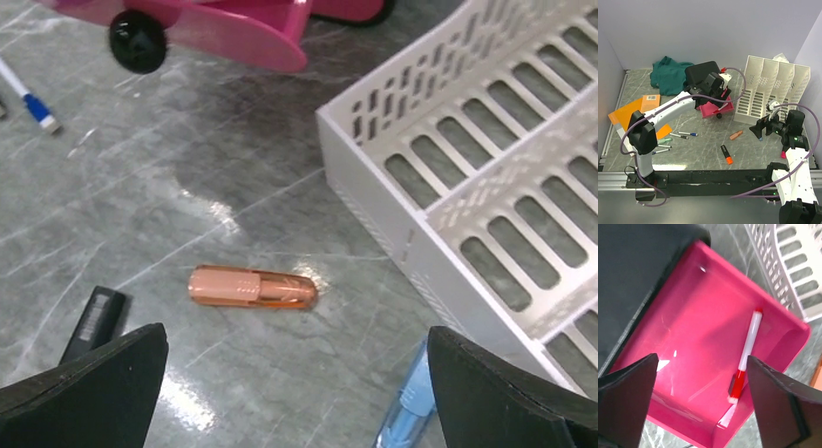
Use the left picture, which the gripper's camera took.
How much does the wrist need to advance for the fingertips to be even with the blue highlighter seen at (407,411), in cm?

4 cm from the fingertips.

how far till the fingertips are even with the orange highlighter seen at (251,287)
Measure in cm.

11 cm along the approach axis.

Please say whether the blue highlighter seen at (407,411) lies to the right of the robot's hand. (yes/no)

yes

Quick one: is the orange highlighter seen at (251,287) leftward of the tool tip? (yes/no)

yes

